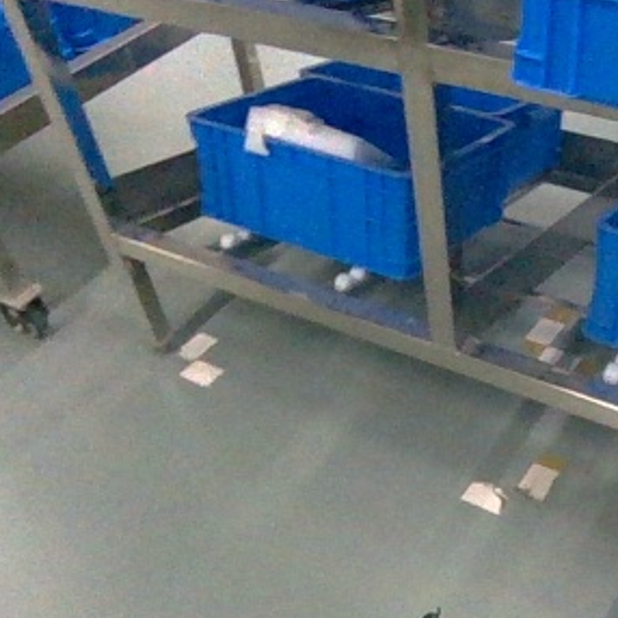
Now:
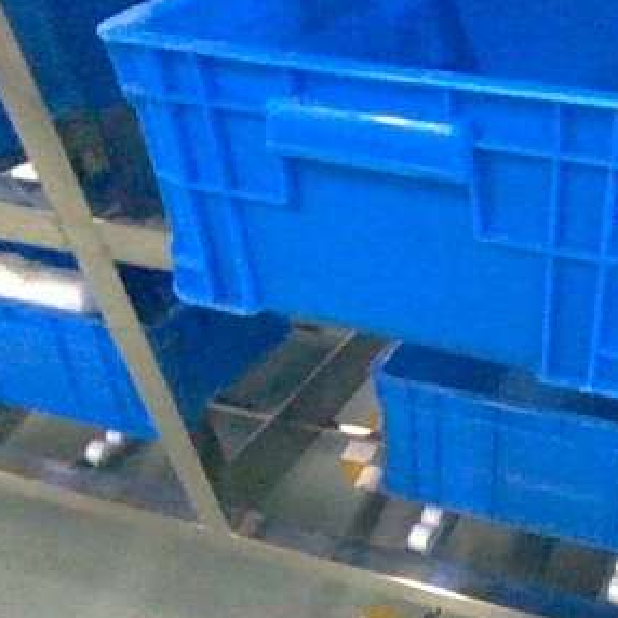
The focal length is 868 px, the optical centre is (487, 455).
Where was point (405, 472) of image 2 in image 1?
[607, 318]
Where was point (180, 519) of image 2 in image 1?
[412, 336]
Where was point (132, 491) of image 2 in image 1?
[373, 312]
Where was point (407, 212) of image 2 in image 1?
out of view
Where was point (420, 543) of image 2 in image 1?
[614, 377]
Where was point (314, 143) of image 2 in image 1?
out of view
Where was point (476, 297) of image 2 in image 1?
out of view
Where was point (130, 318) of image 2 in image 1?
[432, 138]
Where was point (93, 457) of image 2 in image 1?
[340, 285]
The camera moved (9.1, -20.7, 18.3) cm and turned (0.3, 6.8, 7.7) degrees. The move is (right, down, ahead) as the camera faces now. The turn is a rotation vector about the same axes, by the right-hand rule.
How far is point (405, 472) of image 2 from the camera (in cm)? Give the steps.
In image 1: (607, 318)
Lens distortion: small
With the camera's turn undone = (607, 318) rotated by (-0.3, -6.8, -7.7) degrees = (485, 316)
Shift in y = 316 - 472 = -156 px
Pixels from centre = 316 - 455 = -139 px
Depth = (focal length * move down - pixels from centre * move ahead) / shift = (868 * (-20.7) - (-139) * 18.3) / (-156) = (-17967.6 - (-2543.7)) / (-156) = -15423.9 / (-156) = 98.9 cm
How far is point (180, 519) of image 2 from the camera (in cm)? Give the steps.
In image 1: (412, 336)
Lens distortion: small
With the camera's turn undone = (412, 336) rotated by (-0.3, -6.8, -7.7) degrees = (292, 357)
Shift in y = 357 - 519 = -162 px
Pixels from centre = 357 - 455 = -98 px
Depth = (focal length * move down - pixels from centre * move ahead) / shift = (868 * (-20.7) - (-98) * 18.3) / (-162) = (-17967.6 - (-1793.4)) / (-162) = -16174.2 / (-162) = 99.8 cm
